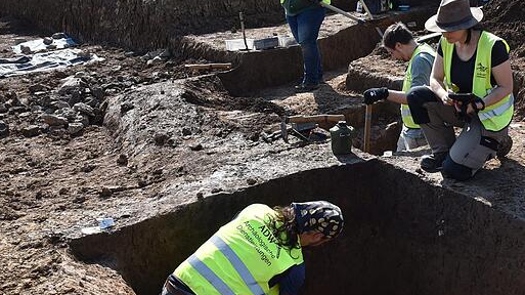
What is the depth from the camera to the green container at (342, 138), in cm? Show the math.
Edges: (341, 120), (341, 156)
Actual size across the view ≈ 27.0 cm
Size in pixels = 156 − 120 = 36 px
Focal length ≈ 720 px
Depth = focal length × actual size ÷ size in pixels = 720 × 27.0 ÷ 36 = 540.0 cm
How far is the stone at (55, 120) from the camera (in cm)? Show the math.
Edges: (39, 118), (68, 122)
Actual size across the view ≈ 27.9 cm
Size in pixels = √((68 − 39)² + (122 − 118)²) = 29 px
Depth = focal length × actual size ÷ size in pixels = 720 × 27.9 ÷ 29 = 692.7 cm
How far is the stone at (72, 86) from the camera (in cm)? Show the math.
Edges: (58, 87), (84, 83)
Actual size across the view ≈ 29.1 cm
Size in pixels = √((84 − 58)² + (87 − 83)²) = 26 px
Depth = focal length × actual size ÷ size in pixels = 720 × 29.1 ÷ 26 = 805.8 cm
